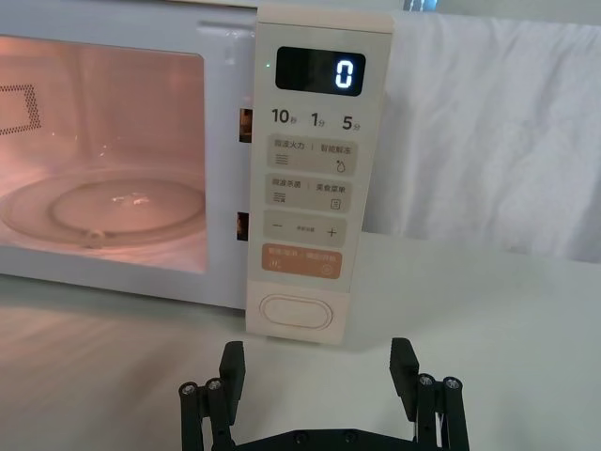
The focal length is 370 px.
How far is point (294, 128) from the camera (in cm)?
23.5
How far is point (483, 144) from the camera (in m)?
0.56
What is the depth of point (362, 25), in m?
0.21
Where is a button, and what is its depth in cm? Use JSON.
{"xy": [322, 194], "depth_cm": 25.1}
